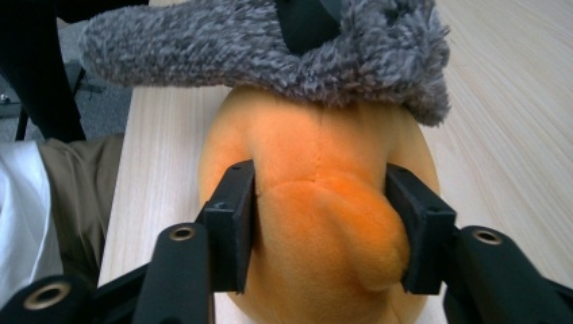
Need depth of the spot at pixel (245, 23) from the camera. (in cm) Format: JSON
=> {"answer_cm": 9.9}
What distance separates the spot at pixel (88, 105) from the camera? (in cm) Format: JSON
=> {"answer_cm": 114.2}
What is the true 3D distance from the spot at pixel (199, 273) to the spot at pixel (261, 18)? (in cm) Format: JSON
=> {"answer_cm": 8.2}
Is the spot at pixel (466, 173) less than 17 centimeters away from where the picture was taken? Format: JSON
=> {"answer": false}
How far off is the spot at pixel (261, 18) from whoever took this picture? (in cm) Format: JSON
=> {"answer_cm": 9.8}
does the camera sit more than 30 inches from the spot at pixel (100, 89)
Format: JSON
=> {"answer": true}
